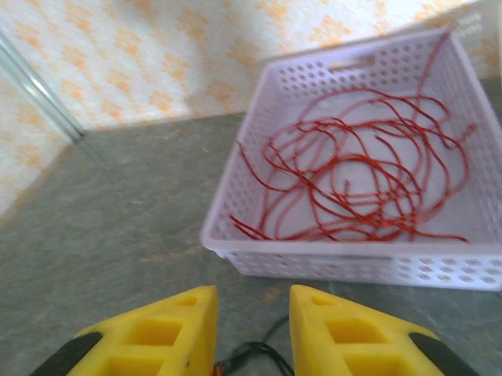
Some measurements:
Query: Quick check: fingertips to the white basket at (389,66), along the approach axis, how far?
Result: Approximately 401 millimeters.
Query: Say whether the arm needs to shift left or right to align with the white basket.
Result: Right.
Query: Measure how far the white basket sits above or below the gripper's centerline in the wrist view.
Result: 35 millimeters up.
